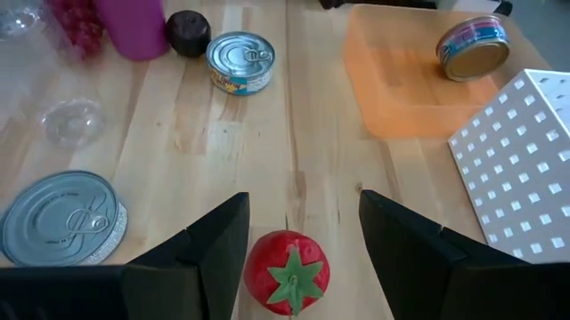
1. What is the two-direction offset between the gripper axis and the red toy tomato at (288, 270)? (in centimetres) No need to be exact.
1 cm left, then 10 cm down
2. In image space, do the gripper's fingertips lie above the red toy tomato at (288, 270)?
yes
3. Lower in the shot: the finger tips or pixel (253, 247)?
pixel (253, 247)
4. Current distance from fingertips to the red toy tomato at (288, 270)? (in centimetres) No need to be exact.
12 cm
